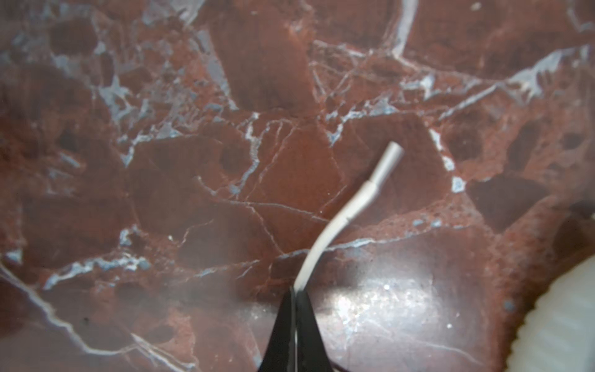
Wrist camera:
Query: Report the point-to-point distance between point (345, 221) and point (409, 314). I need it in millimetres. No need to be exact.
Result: 52 millimetres.
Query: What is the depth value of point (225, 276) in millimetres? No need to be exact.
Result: 98 millimetres.
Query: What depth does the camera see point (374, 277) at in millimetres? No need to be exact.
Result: 95 millimetres.
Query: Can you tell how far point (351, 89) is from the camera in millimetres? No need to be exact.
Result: 83 millimetres.
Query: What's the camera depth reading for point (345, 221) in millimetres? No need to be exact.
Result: 91 millimetres.
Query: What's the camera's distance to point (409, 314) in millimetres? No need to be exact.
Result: 97 millimetres.
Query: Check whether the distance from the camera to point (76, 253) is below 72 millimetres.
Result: No.
